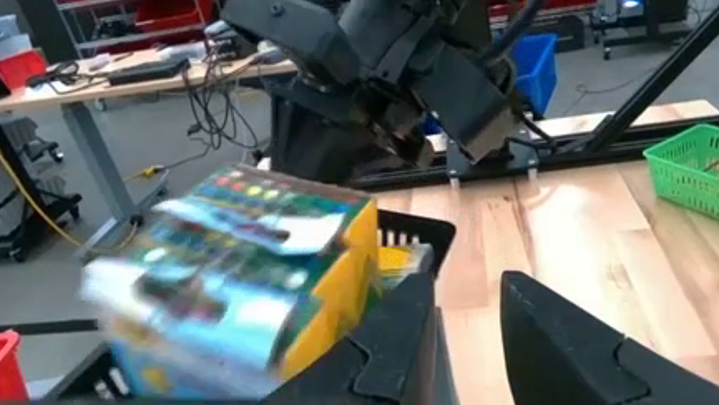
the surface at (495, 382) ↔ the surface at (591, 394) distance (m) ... 0.40
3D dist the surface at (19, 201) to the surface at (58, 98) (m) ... 0.89
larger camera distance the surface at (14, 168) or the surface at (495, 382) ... surface at (14, 168)
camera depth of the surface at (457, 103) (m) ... 0.28
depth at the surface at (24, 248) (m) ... 2.75
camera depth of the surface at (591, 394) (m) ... 0.06
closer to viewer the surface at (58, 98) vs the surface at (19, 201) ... surface at (58, 98)
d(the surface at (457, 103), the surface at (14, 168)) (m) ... 2.88
